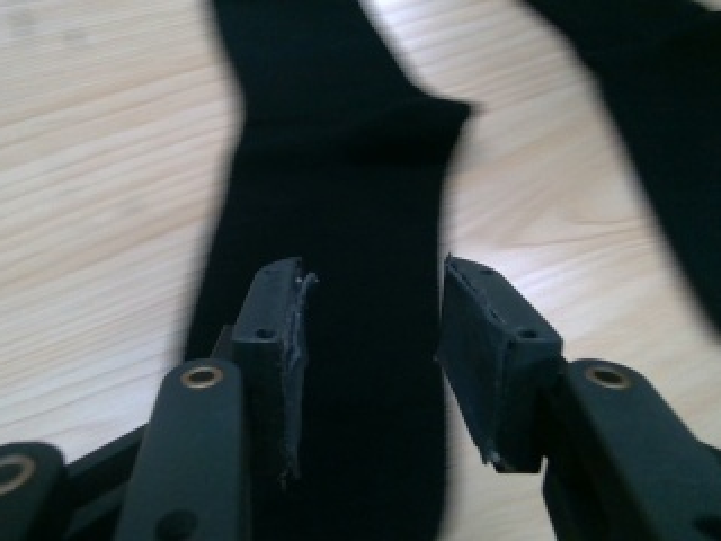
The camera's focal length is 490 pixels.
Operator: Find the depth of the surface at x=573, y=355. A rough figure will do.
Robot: Measured from the camera, the surface at x=573, y=355 is 6 inches away.
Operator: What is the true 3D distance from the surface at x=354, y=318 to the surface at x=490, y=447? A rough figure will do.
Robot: Measured in 3D, the distance from the surface at x=354, y=318 to the surface at x=490, y=447 is 3 inches.
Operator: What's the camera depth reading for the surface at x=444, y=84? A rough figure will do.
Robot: Measured from the camera, the surface at x=444, y=84 is 9 inches away.
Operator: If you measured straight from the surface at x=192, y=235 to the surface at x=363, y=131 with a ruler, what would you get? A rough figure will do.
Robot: Measured point to point, the surface at x=192, y=235 and the surface at x=363, y=131 are 3 inches apart.
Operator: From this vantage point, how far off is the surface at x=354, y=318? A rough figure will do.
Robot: The surface at x=354, y=318 has a depth from the camera of 6 inches.
